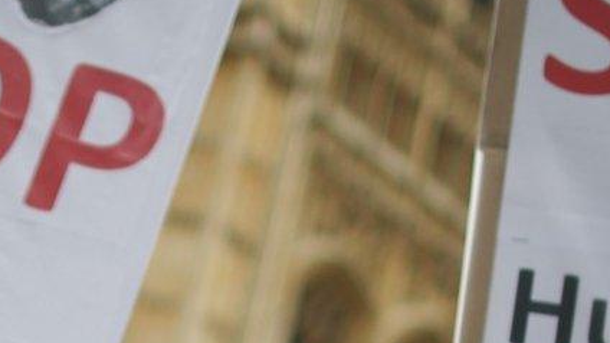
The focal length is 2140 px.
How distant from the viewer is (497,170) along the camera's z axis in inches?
124

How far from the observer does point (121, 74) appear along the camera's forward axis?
3.41 meters

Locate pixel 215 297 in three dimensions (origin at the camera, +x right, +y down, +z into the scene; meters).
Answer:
(-0.88, 1.23, 20.91)

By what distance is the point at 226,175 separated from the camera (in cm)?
2113

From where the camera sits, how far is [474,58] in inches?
1018

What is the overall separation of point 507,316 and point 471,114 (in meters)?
23.0

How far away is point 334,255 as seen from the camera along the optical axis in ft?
77.0

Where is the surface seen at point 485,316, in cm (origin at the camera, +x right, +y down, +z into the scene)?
(25, 20, 302)

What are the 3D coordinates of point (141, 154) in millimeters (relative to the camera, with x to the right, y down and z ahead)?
(-255, -26, 3352)

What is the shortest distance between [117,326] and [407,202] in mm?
21573

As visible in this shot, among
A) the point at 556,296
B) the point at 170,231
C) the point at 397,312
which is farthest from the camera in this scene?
the point at 397,312

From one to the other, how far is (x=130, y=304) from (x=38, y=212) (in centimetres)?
24

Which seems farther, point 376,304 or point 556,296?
point 376,304

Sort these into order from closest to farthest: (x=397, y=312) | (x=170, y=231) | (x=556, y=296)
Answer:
(x=556, y=296), (x=170, y=231), (x=397, y=312)

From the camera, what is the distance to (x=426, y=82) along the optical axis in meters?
25.3

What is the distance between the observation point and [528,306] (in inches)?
119

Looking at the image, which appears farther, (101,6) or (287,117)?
(287,117)

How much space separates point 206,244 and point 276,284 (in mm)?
1559

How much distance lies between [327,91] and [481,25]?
136 inches

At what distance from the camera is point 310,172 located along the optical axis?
23.0m

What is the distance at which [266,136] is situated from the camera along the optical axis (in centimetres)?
2203

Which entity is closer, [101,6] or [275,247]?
[101,6]

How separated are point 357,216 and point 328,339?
4.58ft
